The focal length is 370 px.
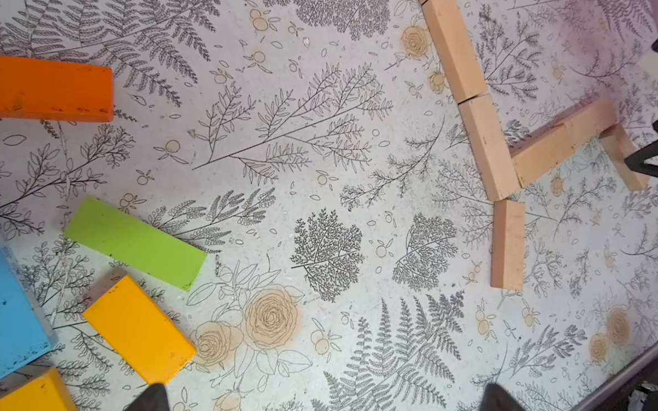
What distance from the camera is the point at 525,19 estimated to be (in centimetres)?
38.2

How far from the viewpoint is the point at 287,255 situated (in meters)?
0.267

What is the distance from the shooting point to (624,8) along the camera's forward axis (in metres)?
0.458

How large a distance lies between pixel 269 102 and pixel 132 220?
11.6 centimetres

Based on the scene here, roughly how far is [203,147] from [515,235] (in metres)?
0.274

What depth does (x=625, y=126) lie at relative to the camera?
439 mm

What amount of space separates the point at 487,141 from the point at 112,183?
11.72 inches

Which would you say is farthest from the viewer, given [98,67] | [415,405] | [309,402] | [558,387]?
[558,387]

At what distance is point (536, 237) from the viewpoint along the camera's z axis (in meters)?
0.366

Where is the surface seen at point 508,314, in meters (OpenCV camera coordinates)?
(0.163, 0.092, 0.344)

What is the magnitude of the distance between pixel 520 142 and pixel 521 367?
197 millimetres

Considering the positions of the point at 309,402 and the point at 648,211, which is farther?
the point at 648,211

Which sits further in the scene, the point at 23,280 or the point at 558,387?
the point at 558,387

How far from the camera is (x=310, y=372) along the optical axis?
267 mm

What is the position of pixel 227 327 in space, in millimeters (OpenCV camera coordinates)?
(-67, 74, 248)

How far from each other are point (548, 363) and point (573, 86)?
273mm

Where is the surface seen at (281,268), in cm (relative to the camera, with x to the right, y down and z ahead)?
(-3.4, 4.1, 26.4)

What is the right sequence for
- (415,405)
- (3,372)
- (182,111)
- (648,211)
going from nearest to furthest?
(3,372)
(182,111)
(415,405)
(648,211)

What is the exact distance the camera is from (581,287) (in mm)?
386

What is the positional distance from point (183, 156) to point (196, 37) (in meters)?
0.078

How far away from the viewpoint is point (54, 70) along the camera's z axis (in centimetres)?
20.8

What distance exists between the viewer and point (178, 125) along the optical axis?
0.243m

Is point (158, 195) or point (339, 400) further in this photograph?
point (339, 400)
